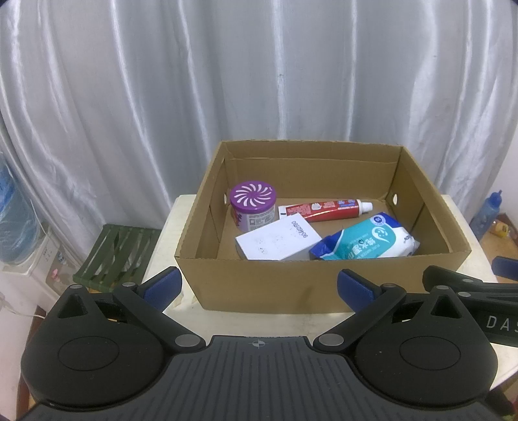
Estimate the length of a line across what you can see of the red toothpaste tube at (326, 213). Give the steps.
Physical span ≈ 2.8 cm
Opposite edges: (325, 201), (327, 221)
Apparent span = √((327 - 325)² + (221 - 201)²) = 20 px
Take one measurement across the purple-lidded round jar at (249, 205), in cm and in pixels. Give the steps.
Physical span ≈ 5.9 cm
Opposite edges: (232, 210), (276, 200)
Apparent span = √((276 - 232)² + (210 - 200)²) = 45 px
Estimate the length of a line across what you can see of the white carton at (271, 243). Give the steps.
Physical span ≈ 9.6 cm
Opposite edges: (238, 252), (316, 233)
Apparent span = √((316 - 238)² + (252 - 233)²) = 80 px
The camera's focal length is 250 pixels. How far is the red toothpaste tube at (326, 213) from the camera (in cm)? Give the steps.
Distance = focal length · physical span / apparent span = 250 · 2.8 / 20 = 35.0 cm
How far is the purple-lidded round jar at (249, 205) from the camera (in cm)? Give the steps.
Distance = focal length · physical span / apparent span = 250 · 5.9 / 45 = 32.8 cm
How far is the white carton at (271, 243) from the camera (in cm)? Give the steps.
Distance = focal length · physical span / apparent span = 250 · 9.6 / 80 = 30.0 cm
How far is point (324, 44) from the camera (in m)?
0.351
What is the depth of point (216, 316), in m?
0.257
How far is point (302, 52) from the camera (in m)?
0.359
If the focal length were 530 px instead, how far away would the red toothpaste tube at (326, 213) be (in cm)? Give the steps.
Distance = focal length · physical span / apparent span = 530 · 2.8 / 20 = 74.2 cm
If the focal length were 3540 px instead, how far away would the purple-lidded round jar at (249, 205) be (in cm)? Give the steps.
Distance = focal length · physical span / apparent span = 3540 · 5.9 / 45 = 464.1 cm
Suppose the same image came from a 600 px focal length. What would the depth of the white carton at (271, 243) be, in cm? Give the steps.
Distance = focal length · physical span / apparent span = 600 · 9.6 / 80 = 72.0 cm
